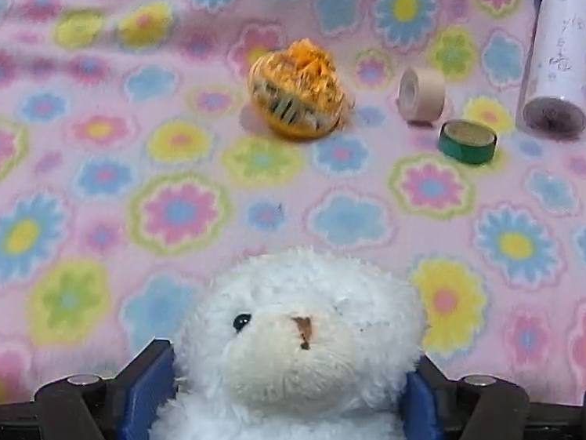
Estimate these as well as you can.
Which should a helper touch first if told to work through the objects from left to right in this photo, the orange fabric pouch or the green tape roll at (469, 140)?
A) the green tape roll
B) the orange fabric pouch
B)
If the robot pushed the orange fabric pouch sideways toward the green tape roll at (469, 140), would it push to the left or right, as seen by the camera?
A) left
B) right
B)
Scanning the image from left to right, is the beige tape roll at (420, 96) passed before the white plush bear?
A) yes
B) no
B)
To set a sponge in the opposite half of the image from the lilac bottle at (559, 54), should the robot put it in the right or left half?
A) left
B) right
A)
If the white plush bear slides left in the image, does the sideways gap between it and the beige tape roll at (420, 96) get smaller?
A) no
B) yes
A)
